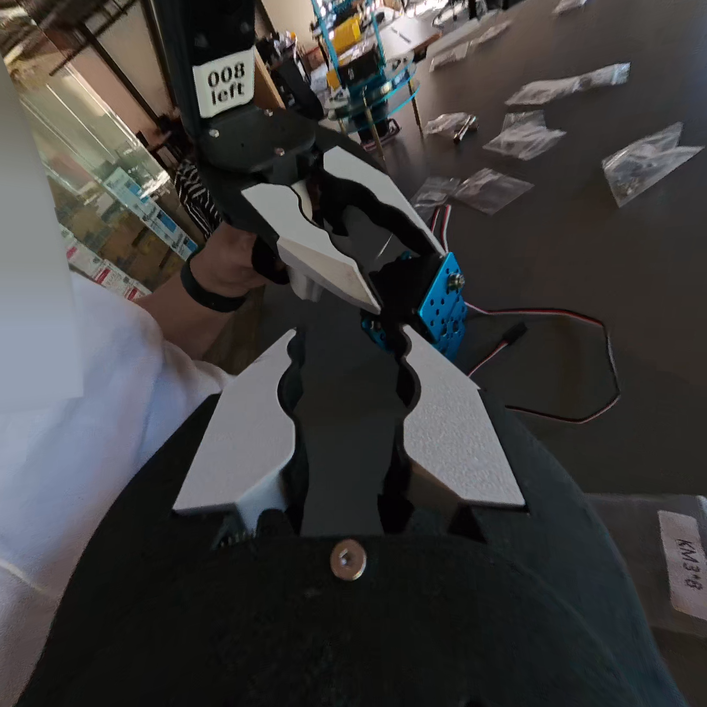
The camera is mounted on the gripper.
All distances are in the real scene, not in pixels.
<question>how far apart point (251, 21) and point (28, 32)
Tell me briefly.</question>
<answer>That's roughly 5.74 metres.</answer>
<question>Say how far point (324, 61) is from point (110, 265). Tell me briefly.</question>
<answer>The distance is about 4.99 metres.</answer>
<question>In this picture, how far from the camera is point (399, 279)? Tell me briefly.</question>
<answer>About 0.16 metres from the camera.</answer>
